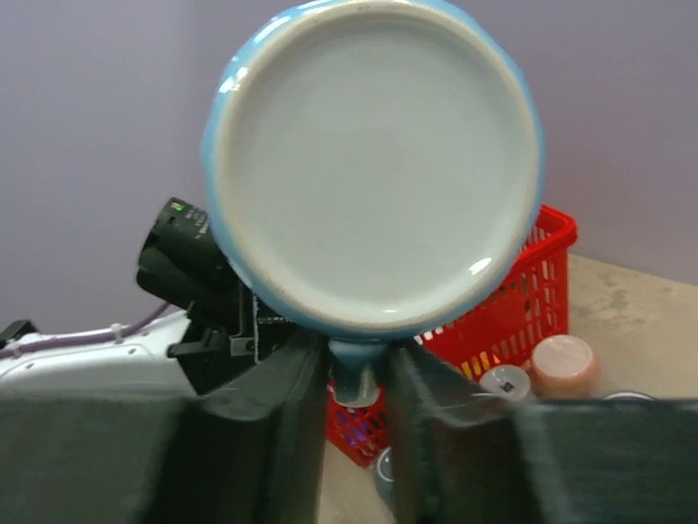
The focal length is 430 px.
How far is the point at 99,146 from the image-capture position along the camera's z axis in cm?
67.8

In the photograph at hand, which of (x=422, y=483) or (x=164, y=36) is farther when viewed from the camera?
(x=164, y=36)

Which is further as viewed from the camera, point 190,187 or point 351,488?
point 190,187

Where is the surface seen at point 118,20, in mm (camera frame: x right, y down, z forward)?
(-352, -365, 623)

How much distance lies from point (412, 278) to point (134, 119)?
717mm

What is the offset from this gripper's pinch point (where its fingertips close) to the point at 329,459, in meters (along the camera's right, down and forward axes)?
(-0.044, 0.294, 0.552)

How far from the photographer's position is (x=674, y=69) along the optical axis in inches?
20.41

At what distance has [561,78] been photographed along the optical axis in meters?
0.64

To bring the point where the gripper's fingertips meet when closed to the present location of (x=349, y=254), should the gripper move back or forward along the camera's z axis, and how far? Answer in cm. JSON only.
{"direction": "back", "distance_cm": 3.8}

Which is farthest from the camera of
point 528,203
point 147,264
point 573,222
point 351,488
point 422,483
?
point 351,488

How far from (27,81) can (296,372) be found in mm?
762

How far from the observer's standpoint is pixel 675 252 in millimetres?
662

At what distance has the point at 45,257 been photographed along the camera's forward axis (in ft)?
2.35

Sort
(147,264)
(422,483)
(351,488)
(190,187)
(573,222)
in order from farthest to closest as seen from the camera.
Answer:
(190,187) → (351,488) → (573,222) → (147,264) → (422,483)

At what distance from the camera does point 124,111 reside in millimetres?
671

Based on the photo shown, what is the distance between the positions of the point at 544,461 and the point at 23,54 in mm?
819

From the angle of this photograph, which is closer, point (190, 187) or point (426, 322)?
point (426, 322)

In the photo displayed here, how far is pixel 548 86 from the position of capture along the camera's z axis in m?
0.67

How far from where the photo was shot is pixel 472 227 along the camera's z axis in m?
0.11

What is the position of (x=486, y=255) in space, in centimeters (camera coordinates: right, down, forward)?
(3.4, -0.3, 11.3)

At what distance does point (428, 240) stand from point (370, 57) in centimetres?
4.8

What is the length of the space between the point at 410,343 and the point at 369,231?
0.03 metres

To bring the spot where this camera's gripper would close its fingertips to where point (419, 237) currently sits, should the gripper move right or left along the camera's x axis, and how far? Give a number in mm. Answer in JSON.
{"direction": "right", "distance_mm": 17}

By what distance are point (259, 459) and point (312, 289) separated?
0.176 feet

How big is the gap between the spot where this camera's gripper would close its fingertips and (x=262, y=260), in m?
0.05

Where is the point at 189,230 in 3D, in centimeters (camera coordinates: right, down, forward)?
(-11.1, -2.5, 28.3)

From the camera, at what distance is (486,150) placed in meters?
0.11
